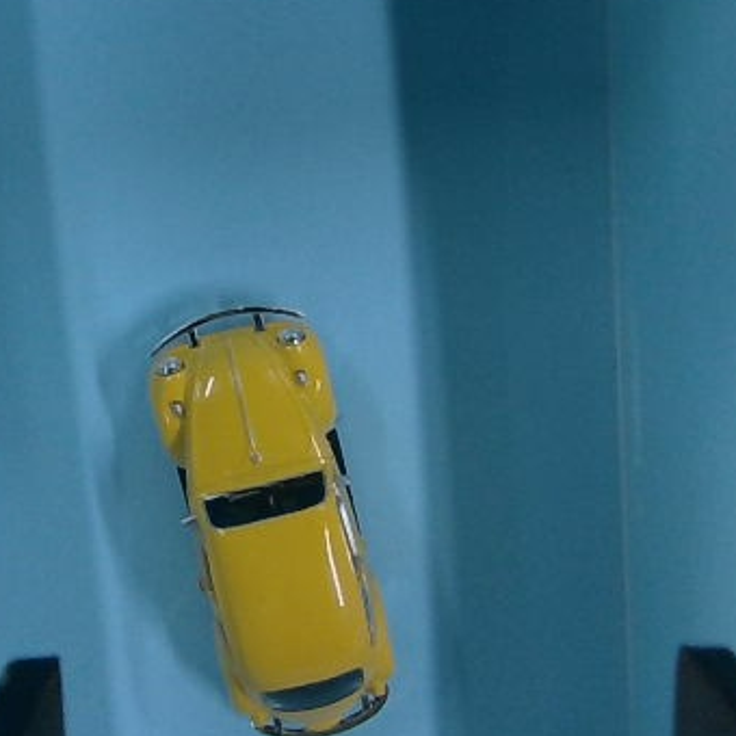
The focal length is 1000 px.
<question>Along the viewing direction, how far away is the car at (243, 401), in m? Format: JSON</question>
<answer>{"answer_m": 0.252}</answer>
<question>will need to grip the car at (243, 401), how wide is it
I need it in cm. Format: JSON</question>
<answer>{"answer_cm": 4.0}</answer>
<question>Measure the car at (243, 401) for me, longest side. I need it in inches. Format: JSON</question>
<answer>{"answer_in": 4.6}</answer>
